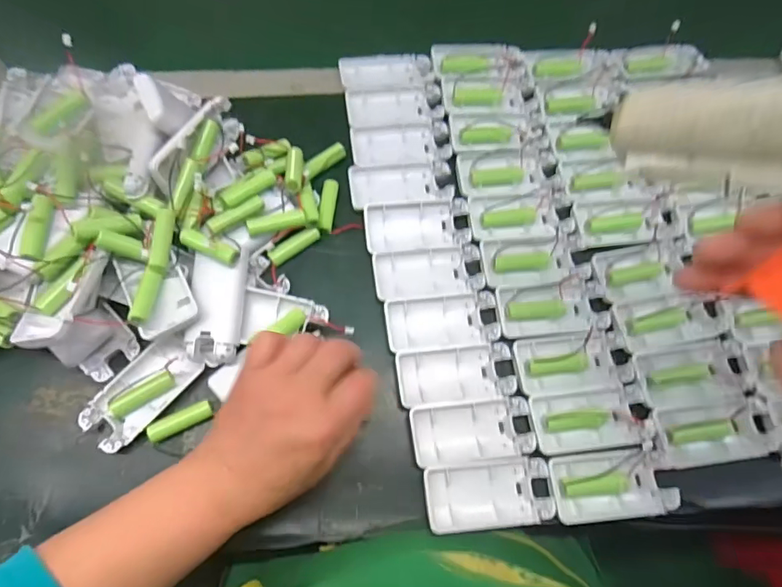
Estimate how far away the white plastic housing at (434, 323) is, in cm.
40.7
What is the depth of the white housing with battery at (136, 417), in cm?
37.7
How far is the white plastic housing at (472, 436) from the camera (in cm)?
38.1
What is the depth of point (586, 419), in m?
0.375
